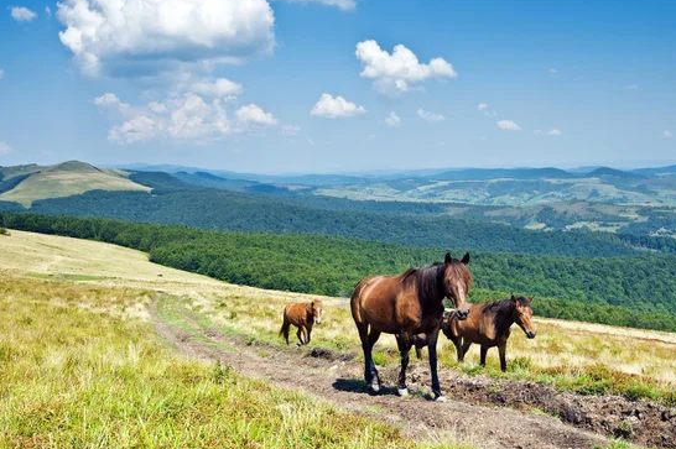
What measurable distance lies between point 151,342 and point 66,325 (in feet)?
9.83

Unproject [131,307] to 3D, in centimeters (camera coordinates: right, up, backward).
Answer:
(-1478, -600, -3429)

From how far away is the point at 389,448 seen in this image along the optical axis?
5.44 metres

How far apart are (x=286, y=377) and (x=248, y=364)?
2.82 meters

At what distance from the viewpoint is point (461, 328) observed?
15.6 meters

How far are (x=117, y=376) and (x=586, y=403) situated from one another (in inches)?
352

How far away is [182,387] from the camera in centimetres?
747

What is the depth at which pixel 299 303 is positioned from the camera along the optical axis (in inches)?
881

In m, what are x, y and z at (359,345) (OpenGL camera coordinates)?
(0.82, -4.59, -17.73)

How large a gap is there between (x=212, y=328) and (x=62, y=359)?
16811 mm

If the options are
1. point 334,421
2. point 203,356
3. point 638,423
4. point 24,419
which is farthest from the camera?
point 203,356

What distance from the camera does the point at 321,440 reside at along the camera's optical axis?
564cm

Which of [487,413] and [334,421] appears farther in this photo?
[487,413]

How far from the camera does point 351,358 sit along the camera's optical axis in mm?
15767

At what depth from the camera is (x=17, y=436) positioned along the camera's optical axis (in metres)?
4.95

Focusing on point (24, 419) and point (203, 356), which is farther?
point (203, 356)

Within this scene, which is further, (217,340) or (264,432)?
(217,340)

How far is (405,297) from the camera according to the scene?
10986 millimetres

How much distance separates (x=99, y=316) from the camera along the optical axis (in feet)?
74.3

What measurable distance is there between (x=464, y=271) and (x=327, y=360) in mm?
7958

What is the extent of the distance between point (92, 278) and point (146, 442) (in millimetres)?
73603

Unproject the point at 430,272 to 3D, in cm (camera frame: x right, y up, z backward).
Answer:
(211, -111, -1072)

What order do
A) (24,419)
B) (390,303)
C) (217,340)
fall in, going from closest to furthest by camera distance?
(24,419)
(390,303)
(217,340)
